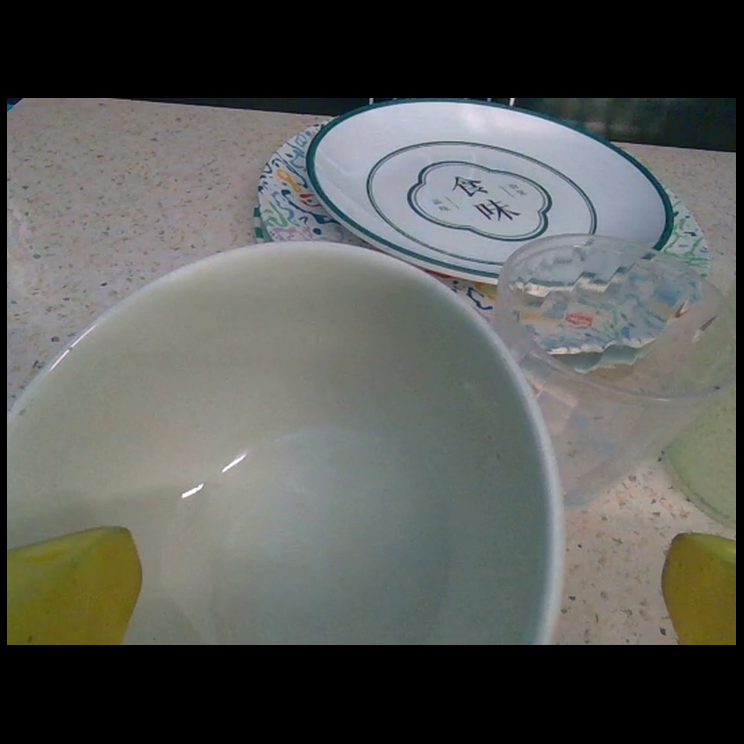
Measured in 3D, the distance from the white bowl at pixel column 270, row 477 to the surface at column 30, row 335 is 167 mm.
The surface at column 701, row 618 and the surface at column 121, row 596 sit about 96 mm from each other.
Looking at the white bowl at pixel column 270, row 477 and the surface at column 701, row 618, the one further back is the white bowl at pixel column 270, row 477.
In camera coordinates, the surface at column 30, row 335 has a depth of 235 mm.
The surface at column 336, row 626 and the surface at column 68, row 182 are 321 mm apart.
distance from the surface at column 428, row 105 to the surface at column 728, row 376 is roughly 283 mm
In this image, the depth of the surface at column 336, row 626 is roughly 117 mm.
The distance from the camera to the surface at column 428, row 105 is 350 mm.
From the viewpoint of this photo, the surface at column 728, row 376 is 140 mm away.
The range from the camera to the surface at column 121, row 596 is 92 mm.
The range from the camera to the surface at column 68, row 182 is 323 mm.
